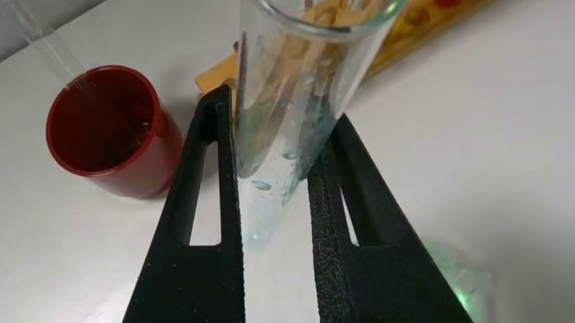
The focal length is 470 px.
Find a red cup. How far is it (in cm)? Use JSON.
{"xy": [113, 135], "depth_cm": 38.7}
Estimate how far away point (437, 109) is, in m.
0.368
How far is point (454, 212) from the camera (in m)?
0.336
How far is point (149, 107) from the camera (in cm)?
36.8
